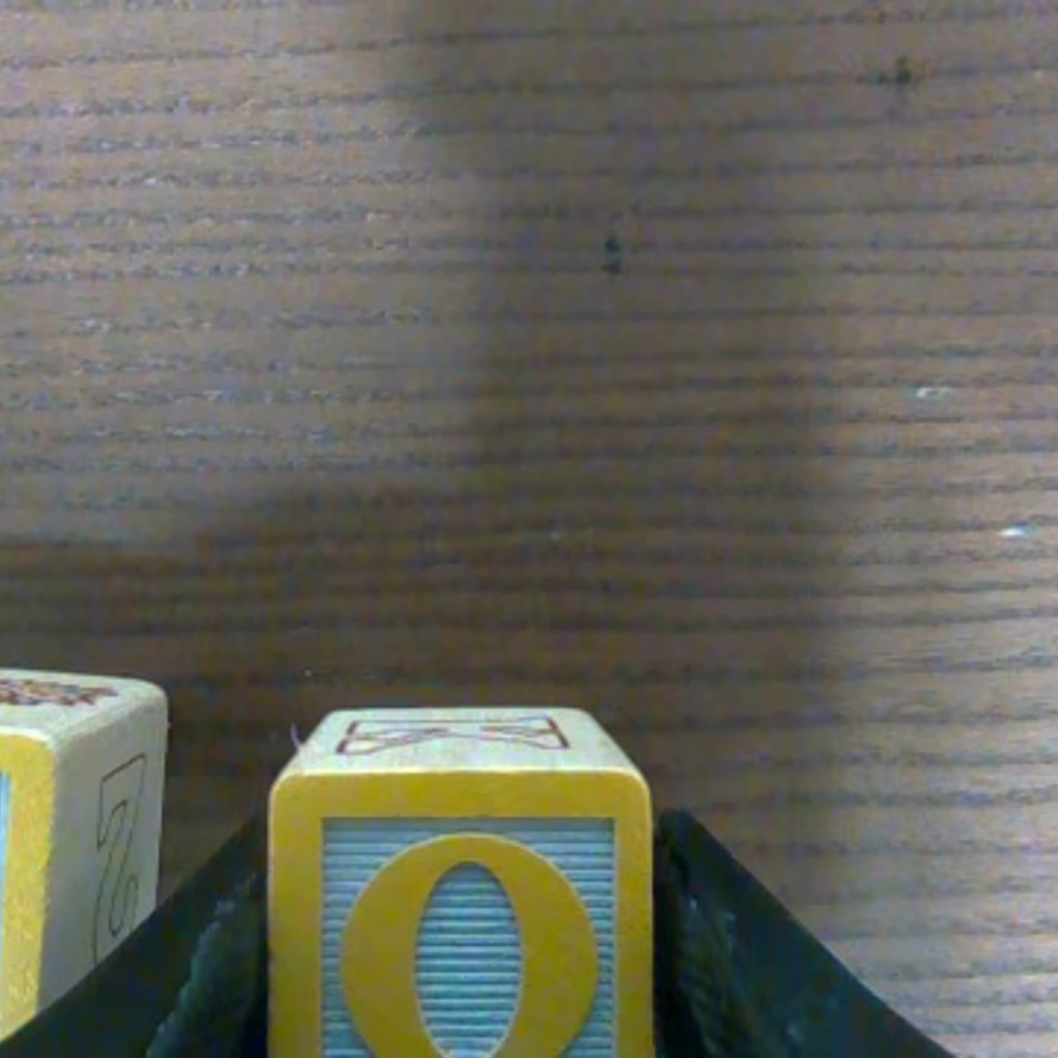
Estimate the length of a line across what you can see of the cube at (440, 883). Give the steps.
Real size ≈ 3.0 cm
Edges: (268, 883), (650, 883)
Size in pixels = 650 - 268 = 382 px
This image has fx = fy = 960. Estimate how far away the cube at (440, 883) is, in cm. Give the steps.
Distance = focal length · real size / size in pixels = 960 · 3.0 / 382 = 7.5 cm
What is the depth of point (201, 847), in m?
0.102
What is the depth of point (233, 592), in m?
0.103
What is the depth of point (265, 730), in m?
0.103
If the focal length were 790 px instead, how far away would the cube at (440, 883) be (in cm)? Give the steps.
Distance = focal length · real size / size in pixels = 790 · 3.0 / 382 = 6.2 cm
